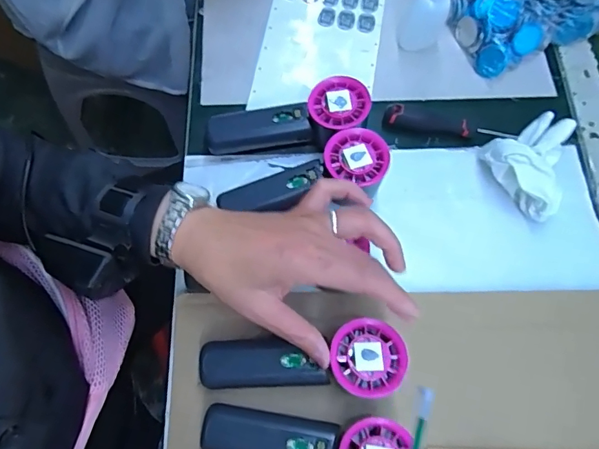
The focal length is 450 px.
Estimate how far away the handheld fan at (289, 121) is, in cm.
43.4
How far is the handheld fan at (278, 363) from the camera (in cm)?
35.7
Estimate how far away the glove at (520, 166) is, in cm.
42.5
